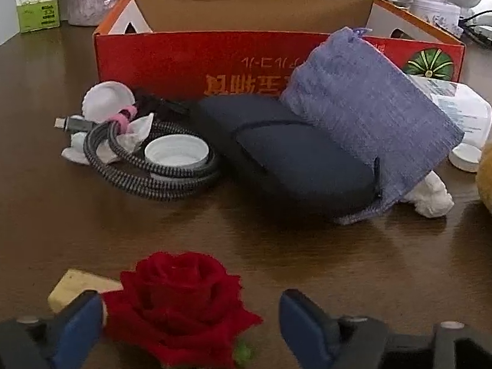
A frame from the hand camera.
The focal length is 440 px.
Query: Is the width of the red rose located at column 180, row 307 above 4 in?
Result: Nope.
Query: Which is the far one, the cardboard box located at column 173, row 46 or the red rose located at column 180, row 307?
Result: The cardboard box.
